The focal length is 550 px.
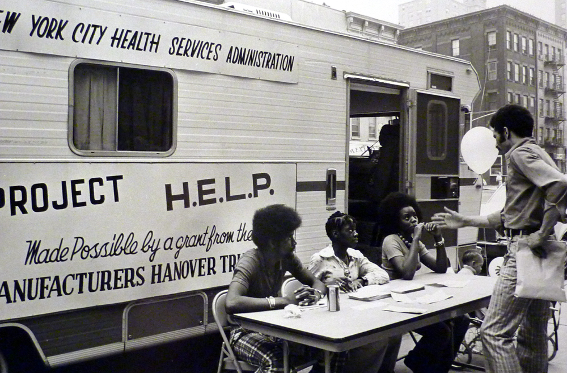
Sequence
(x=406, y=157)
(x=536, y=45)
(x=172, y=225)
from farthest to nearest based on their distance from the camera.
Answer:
(x=536, y=45)
(x=406, y=157)
(x=172, y=225)

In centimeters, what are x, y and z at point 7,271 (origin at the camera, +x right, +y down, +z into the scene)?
(-163, 50, 327)

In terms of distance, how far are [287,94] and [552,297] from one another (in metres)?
2.59

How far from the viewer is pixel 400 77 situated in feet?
19.1

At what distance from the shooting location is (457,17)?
3878 cm

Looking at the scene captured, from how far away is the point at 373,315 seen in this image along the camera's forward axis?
3.12 metres

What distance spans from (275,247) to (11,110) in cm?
183

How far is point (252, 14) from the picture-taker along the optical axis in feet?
14.6

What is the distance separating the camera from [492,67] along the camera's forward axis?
38281 millimetres

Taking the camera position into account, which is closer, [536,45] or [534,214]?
[534,214]

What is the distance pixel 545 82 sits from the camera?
40094mm

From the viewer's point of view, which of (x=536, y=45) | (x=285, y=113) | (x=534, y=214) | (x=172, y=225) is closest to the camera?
(x=534, y=214)

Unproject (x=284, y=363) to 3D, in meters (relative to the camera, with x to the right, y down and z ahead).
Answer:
(0.01, 0.95, 2.98)

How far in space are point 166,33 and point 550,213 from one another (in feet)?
9.17

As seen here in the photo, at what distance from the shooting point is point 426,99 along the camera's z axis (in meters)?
6.11

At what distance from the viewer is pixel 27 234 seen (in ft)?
10.9

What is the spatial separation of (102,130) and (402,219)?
246 cm

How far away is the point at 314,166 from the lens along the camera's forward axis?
4.93 meters

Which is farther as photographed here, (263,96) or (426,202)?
(426,202)

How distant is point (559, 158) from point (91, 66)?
31878 millimetres

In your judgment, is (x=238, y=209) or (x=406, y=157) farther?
(x=406, y=157)

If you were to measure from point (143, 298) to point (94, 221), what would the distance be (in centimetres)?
64

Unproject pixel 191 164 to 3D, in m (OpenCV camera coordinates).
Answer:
(-0.68, -0.16, 4.10)
